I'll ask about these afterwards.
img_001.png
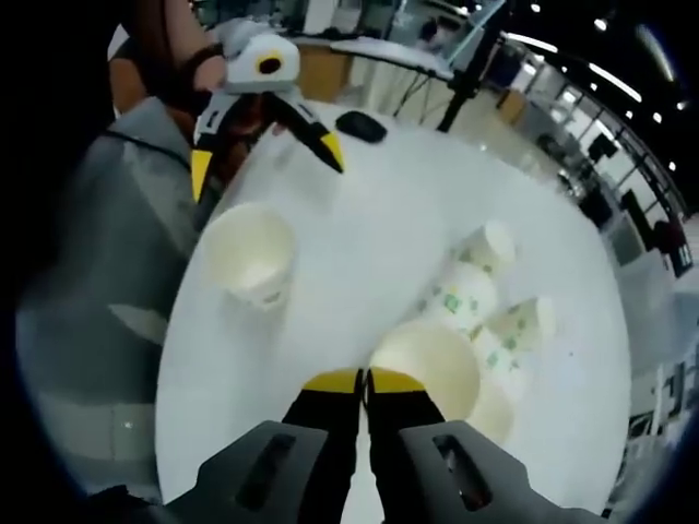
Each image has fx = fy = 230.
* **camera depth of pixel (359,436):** 7 in
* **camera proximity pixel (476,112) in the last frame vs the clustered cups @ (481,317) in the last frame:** The clustered cups @ (481,317) in the last frame
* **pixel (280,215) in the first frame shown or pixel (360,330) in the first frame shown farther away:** Pixel (360,330) in the first frame shown
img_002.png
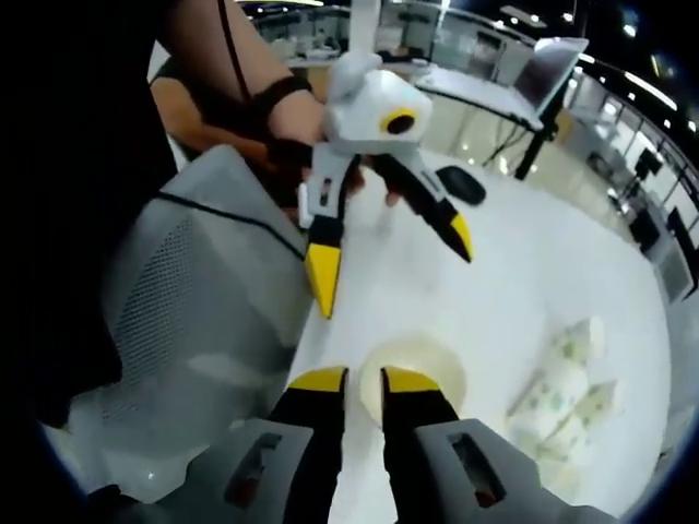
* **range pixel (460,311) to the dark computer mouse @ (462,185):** 9 in
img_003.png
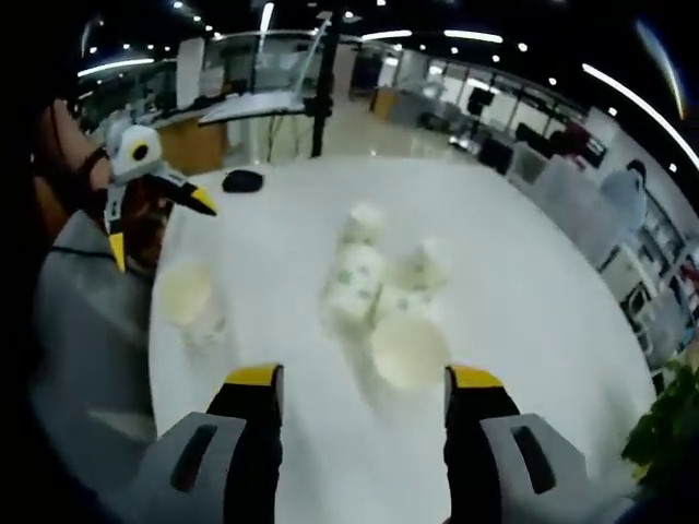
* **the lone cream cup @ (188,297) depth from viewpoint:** 7 in
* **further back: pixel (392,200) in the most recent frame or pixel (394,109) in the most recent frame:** Pixel (394,109) in the most recent frame
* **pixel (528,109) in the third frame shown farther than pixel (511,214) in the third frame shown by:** 91 in
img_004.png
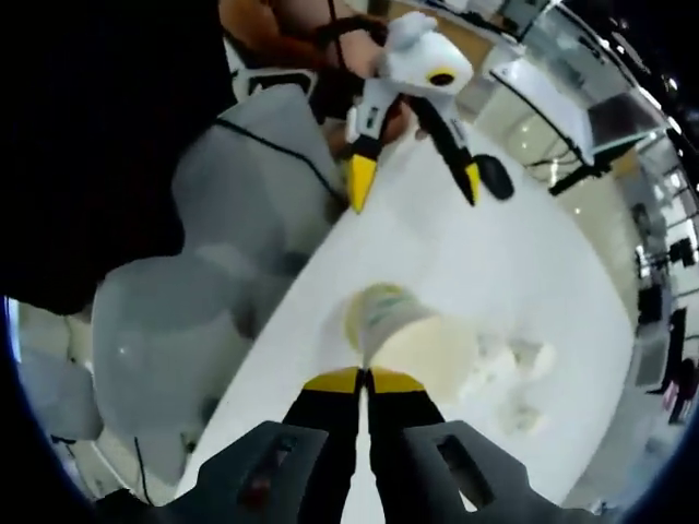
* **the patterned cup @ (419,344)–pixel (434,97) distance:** 9 in
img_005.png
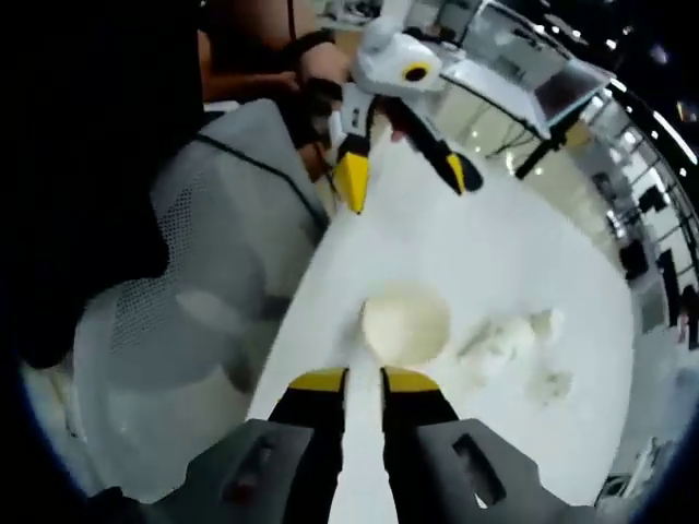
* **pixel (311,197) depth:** 12 in
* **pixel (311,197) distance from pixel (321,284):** 5 in
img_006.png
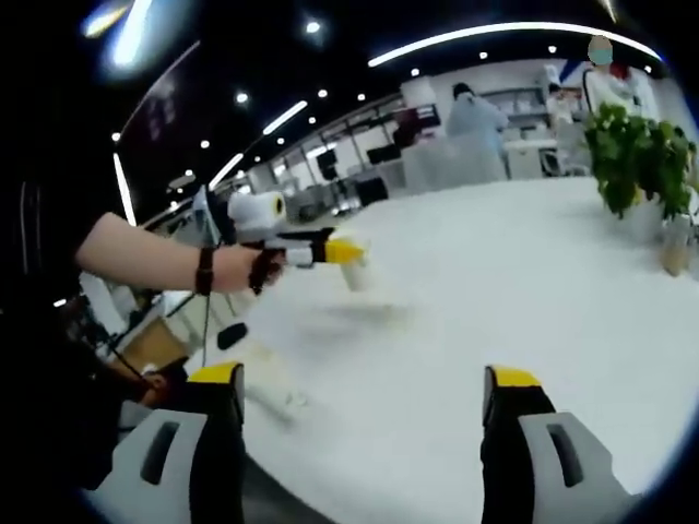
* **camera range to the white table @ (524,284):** 13 in
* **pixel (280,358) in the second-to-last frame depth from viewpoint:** 9 in
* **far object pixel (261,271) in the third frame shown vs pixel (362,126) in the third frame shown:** Pixel (362,126) in the third frame shown
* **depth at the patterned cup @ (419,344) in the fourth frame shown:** 4 in
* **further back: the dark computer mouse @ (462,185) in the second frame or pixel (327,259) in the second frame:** The dark computer mouse @ (462,185) in the second frame
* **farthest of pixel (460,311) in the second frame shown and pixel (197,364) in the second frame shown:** Pixel (460,311) in the second frame shown
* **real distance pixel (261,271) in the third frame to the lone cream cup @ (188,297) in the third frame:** 5 in
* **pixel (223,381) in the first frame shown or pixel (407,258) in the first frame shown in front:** Pixel (223,381) in the first frame shown
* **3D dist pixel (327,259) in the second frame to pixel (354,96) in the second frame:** 4 in
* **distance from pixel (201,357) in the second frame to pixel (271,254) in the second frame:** 5 in
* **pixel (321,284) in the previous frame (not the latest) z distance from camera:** 10 in
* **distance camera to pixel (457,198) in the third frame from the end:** 13 in
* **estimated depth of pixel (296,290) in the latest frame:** 25 in
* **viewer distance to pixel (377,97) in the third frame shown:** 158 in
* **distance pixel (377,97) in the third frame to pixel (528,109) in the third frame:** 127 in
